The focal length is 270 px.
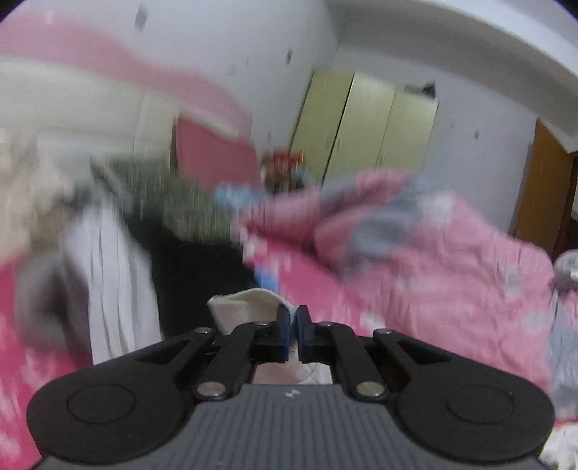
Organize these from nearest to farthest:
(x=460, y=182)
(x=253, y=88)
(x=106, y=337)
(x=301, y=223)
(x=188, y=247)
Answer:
(x=106, y=337)
(x=188, y=247)
(x=301, y=223)
(x=253, y=88)
(x=460, y=182)

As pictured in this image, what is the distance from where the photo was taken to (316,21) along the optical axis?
1.603 metres

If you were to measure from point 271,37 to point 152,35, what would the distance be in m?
0.890

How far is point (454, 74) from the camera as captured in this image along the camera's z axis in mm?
1801

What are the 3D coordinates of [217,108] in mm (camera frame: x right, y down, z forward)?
(-336, -627, 1080)

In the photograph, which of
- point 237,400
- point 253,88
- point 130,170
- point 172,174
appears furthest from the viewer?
point 253,88

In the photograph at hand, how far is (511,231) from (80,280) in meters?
2.629

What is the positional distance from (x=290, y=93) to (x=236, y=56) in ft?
2.340

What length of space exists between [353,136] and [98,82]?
5.651ft

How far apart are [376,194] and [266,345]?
2.428ft

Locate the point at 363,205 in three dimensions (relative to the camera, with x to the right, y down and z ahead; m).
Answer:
(0.213, -0.120, 0.768)

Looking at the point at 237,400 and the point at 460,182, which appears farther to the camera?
the point at 460,182

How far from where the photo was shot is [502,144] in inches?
69.04

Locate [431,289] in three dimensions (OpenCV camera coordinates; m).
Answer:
(0.330, 0.102, 0.565)

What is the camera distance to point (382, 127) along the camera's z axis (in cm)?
182.0

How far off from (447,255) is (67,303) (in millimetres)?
778

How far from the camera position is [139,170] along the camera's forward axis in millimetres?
648

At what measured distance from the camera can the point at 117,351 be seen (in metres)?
0.158

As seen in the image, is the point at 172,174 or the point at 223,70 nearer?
the point at 172,174

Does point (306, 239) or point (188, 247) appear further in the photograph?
point (306, 239)

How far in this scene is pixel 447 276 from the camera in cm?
59.6

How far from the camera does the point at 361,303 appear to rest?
627 mm

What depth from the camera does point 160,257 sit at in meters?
0.259
